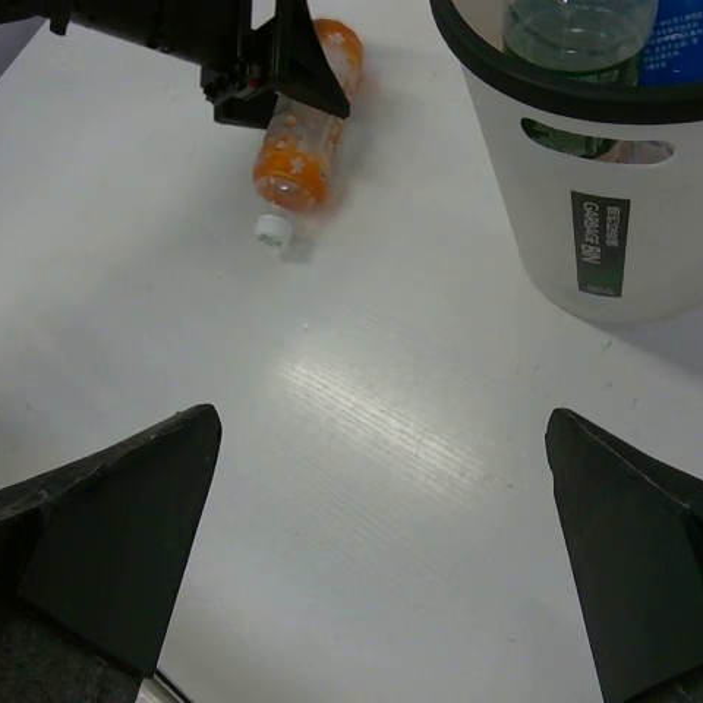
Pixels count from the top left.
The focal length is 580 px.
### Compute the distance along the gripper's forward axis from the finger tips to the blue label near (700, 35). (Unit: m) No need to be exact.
~0.21 metres

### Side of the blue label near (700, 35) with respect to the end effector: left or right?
right

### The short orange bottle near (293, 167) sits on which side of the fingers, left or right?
left

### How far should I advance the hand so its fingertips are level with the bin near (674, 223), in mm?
~139 millimetres

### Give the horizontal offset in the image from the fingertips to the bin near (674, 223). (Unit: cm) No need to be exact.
right by 13 centimetres

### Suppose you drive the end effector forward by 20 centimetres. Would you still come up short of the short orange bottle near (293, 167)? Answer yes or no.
yes

